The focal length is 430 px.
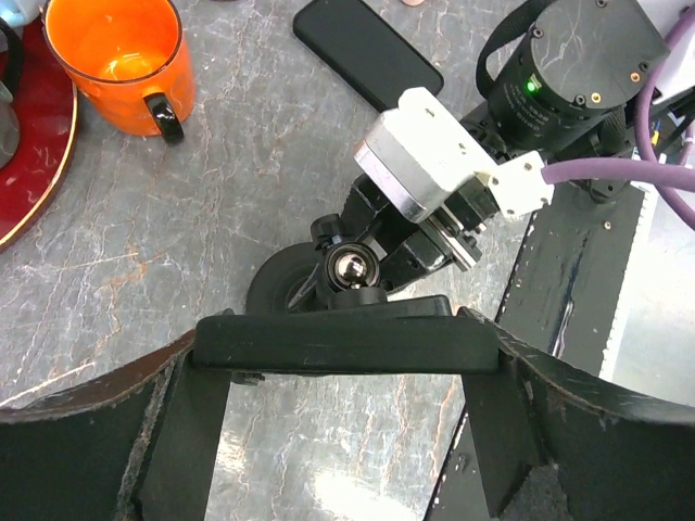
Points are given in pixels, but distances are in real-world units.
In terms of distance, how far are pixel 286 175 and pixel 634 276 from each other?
365mm

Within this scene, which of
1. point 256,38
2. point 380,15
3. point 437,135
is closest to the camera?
point 437,135

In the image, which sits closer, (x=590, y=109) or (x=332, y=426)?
(x=590, y=109)

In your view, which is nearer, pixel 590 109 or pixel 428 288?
pixel 590 109

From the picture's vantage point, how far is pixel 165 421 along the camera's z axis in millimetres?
85

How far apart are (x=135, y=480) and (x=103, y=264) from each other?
1.014 feet

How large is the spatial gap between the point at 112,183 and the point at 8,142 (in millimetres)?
74

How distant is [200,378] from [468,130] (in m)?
0.21

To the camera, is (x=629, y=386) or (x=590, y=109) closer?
(x=590, y=109)

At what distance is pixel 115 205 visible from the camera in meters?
0.35

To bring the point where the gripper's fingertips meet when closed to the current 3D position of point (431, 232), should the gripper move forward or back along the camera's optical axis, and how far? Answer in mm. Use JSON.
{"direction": "forward", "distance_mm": 67}

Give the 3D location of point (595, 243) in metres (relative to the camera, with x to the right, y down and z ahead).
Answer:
(0.246, -0.019, 0.430)

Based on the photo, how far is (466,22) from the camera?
18.04 inches

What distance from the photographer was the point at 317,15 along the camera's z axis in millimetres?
409

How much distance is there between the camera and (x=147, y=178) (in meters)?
0.35

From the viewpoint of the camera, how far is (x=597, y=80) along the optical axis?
186mm

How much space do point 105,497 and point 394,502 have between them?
327 millimetres

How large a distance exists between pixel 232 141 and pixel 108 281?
0.16 meters

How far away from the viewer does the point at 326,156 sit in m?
0.39

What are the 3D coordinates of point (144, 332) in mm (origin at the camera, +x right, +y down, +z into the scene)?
(-164, 55, 332)

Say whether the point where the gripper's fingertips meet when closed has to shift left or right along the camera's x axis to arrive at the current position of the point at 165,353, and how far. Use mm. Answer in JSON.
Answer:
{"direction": "left", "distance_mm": 42}

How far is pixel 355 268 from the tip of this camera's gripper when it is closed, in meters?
0.05

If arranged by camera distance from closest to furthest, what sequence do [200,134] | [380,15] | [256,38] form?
1. [200,134]
2. [256,38]
3. [380,15]

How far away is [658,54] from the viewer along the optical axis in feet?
0.62

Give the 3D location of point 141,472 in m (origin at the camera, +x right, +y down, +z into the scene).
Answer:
(-0.038, 0.038, 0.076)

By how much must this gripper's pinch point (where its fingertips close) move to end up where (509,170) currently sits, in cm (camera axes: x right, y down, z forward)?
(6.0, -5.3, 0.9)

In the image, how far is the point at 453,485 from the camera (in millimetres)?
354
